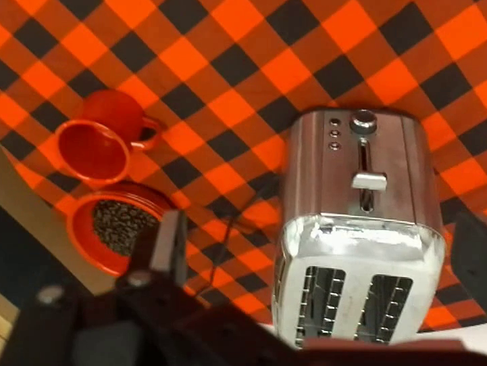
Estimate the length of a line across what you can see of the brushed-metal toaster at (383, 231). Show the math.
Actual size ≈ 14.3 cm
Endpoints: (282, 223), (443, 237)
Size in the image = √((443 - 282)² + (237 - 223)²) = 162 px
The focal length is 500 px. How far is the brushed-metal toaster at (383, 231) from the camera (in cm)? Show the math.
Depth = focal length × actual size / size in the image = 500 × 14.3 / 162 = 44.1 cm
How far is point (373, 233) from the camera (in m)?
0.443
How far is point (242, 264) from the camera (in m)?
0.772
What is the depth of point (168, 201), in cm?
70.8
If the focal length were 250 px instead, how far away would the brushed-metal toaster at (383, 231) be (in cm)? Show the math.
Depth = focal length × actual size / size in the image = 250 × 14.3 / 162 = 22.1 cm
